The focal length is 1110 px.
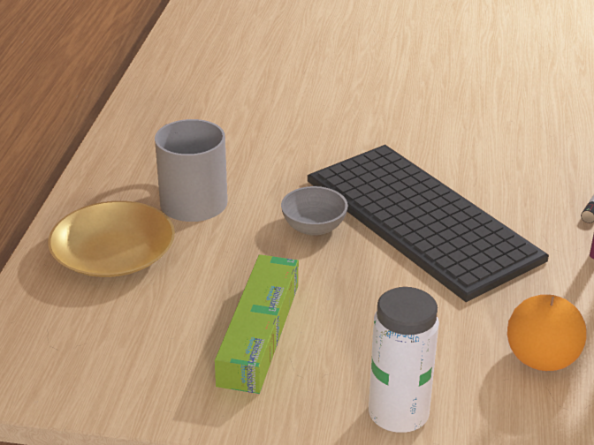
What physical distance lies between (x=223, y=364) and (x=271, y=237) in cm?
26.5

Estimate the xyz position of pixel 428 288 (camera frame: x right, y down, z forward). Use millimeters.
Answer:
(149, 75, 1261)

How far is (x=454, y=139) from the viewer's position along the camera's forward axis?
1.53 meters

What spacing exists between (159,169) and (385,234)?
285 millimetres

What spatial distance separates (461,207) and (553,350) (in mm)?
299

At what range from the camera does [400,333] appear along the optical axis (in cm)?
100.2

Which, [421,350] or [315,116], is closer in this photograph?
[421,350]

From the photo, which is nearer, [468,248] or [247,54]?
[468,248]

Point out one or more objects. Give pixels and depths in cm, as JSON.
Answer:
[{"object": "box", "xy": [256, 325], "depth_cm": 114.9}, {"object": "keyboard", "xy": [430, 222], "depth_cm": 133.6}, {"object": "bowl", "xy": [314, 209], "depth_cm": 137.5}]

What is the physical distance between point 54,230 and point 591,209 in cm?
65.0

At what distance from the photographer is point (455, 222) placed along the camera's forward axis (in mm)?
1338

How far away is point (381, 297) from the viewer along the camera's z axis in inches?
40.30

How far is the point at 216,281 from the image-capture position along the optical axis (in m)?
1.27

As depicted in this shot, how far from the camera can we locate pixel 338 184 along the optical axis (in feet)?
4.62

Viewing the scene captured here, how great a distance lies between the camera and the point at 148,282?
1.27 metres

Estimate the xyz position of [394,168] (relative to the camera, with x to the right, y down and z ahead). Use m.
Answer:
(0.127, -0.070, 1.435)

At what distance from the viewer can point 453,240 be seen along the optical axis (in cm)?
130.7

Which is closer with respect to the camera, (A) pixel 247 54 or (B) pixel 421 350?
(B) pixel 421 350
